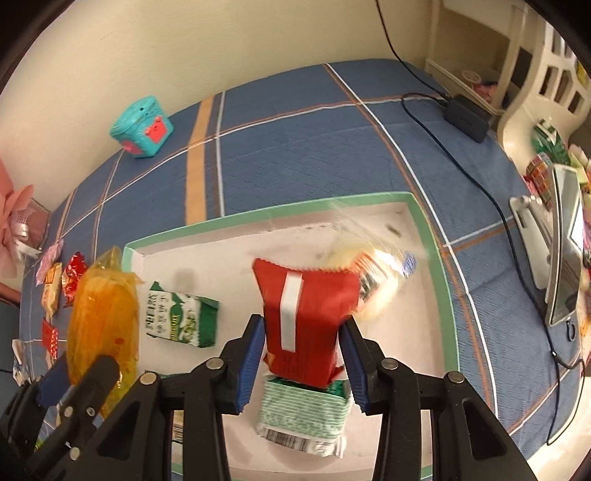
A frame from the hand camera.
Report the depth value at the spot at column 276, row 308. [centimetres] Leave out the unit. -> 11.1
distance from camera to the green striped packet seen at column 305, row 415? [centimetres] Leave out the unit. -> 11.7
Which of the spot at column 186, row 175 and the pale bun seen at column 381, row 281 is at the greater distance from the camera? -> spot at column 186, row 175
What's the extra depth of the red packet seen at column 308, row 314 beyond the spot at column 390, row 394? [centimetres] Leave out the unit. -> 4.8
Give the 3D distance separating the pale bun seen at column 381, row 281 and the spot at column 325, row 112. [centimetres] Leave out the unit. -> 23.5
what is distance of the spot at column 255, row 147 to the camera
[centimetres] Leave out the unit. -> 25.4
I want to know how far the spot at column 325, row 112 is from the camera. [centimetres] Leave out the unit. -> 26.5
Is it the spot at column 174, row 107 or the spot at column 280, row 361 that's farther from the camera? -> spot at column 174, row 107
